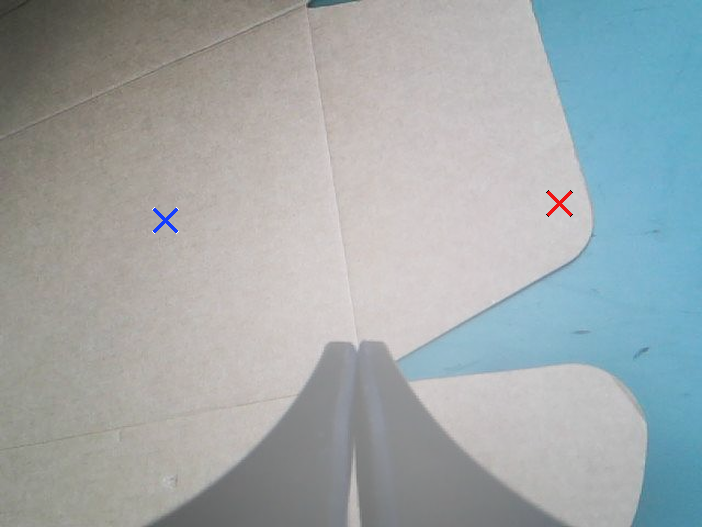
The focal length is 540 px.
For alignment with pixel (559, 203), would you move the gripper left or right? Right.
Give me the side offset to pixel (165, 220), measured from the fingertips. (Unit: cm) 9.5 centimetres to the left.
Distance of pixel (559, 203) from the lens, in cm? 20.3 centimetres.
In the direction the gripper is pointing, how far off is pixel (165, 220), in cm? 15.7 centimetres.
